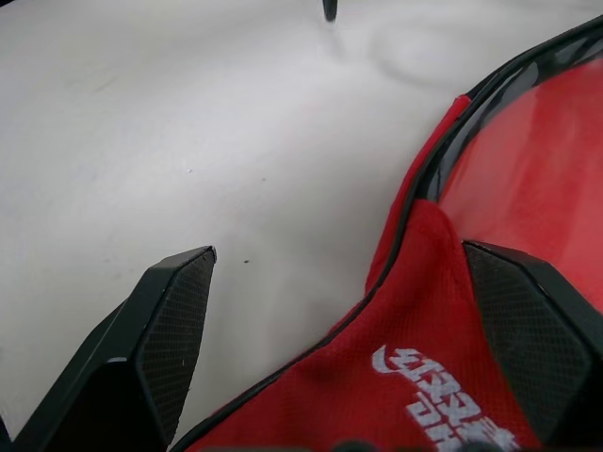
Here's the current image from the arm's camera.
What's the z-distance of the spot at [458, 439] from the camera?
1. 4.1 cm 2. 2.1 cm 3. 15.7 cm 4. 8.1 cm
4

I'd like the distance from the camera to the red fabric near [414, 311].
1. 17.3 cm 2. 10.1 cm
2

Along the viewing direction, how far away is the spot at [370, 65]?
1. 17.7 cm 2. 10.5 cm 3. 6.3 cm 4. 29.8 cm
1

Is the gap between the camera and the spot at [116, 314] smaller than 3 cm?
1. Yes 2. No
2

